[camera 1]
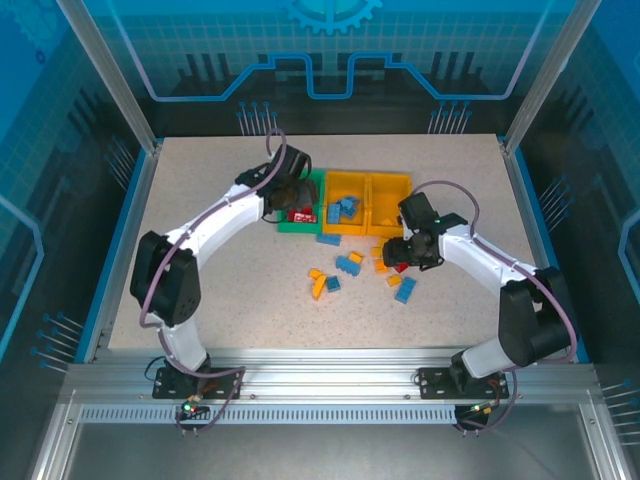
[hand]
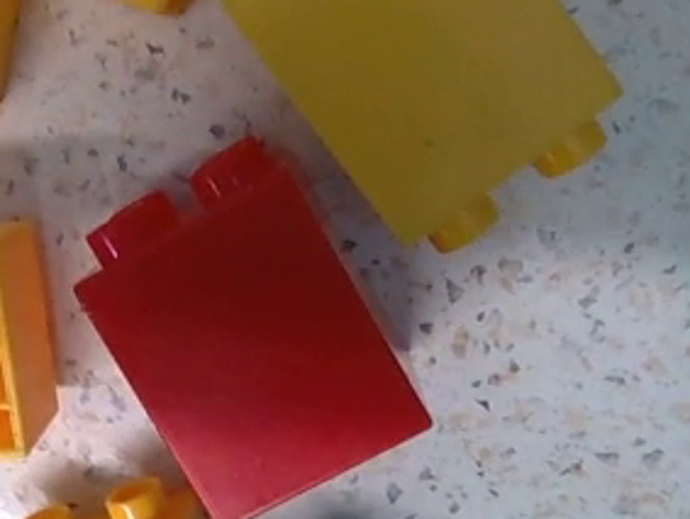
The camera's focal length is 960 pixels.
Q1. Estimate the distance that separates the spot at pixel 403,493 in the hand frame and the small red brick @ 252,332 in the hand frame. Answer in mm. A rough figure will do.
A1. 53

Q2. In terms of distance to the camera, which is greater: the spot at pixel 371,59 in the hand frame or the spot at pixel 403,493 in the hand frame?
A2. spot at pixel 403,493 in the hand frame

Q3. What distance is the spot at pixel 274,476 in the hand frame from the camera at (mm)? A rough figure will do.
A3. 126

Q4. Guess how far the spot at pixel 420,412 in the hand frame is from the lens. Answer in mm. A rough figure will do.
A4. 124

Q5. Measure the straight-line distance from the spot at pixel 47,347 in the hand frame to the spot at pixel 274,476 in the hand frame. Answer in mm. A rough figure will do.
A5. 44

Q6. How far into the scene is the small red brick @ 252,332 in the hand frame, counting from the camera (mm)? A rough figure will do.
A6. 121

